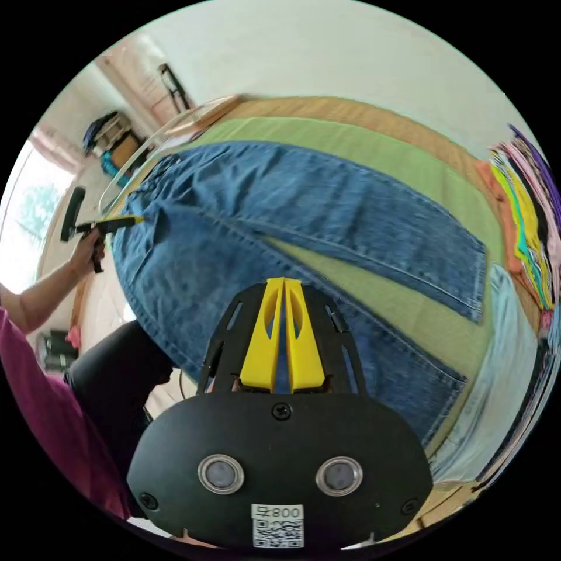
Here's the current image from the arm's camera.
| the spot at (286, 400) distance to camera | 47 mm. |
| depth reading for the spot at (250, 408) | 45 mm. |
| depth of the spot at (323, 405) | 46 mm. |
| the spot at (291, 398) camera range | 48 mm. |
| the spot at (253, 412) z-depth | 43 mm. |
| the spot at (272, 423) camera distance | 41 mm. |
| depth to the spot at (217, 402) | 45 mm. |
